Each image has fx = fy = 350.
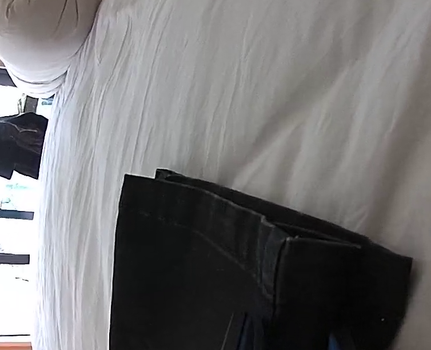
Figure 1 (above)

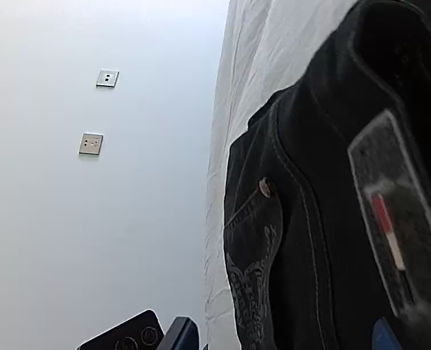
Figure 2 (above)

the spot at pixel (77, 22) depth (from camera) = 1461 mm
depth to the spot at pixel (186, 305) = 1142 mm
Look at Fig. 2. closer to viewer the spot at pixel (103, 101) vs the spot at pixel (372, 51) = the spot at pixel (372, 51)
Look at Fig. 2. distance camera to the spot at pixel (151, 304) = 1126 mm
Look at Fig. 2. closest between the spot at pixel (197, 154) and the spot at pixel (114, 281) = the spot at pixel (114, 281)
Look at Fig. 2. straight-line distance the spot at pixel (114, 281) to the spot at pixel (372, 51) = 1175 mm
